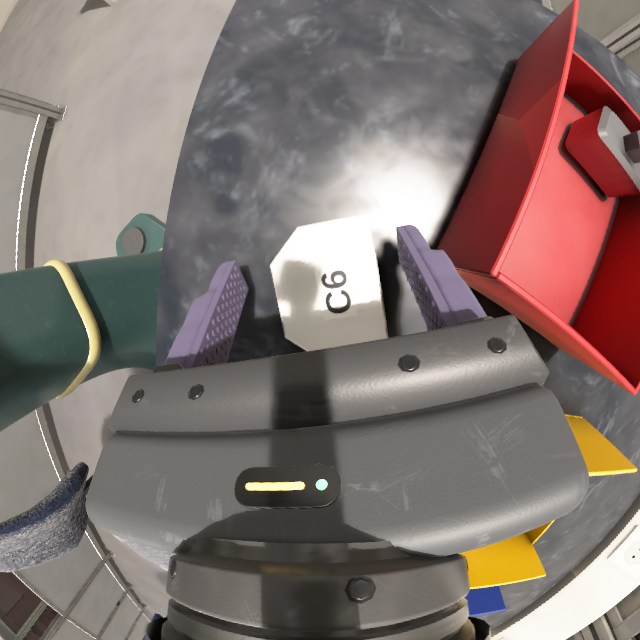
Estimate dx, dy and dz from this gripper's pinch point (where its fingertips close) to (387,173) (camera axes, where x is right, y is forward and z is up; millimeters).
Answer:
(43, 13, 58)

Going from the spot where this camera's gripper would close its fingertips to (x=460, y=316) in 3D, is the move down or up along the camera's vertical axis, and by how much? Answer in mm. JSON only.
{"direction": "down", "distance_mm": 31}

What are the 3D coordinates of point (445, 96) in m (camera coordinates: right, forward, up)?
(0.083, 0.144, 0.148)

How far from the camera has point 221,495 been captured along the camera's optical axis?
0.148 ft

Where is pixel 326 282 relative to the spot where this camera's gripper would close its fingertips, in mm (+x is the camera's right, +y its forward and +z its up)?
(5, 15, -11)

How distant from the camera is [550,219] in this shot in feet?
0.497

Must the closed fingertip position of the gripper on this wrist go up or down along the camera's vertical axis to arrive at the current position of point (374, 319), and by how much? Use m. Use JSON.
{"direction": "down", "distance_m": 0.031}

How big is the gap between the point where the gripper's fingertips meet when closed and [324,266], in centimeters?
1.4

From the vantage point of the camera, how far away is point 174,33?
0.800 metres

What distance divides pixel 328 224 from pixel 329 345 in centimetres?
6.9

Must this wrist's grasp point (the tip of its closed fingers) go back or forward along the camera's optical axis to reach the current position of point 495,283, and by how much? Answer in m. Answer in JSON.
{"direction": "back", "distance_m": 0.048}

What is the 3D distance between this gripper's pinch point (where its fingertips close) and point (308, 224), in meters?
0.038

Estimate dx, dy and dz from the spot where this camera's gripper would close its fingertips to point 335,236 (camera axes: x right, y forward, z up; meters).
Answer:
(0.010, 0.009, 0.014)

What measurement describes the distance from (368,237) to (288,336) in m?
0.074

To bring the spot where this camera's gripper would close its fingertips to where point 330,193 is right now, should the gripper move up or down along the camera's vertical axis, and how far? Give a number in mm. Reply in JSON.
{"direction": "up", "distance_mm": 45}

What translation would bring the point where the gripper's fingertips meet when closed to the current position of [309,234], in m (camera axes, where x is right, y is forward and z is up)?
(-0.004, 0.010, 0.016)

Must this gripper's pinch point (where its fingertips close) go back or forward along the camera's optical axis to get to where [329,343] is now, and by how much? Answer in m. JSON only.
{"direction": "forward", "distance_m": 0.023}

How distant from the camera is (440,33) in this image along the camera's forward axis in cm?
12.8

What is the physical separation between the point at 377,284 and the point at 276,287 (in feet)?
0.189

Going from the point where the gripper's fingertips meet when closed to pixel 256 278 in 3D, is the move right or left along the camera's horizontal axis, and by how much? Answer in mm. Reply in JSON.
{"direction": "left", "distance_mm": 40}
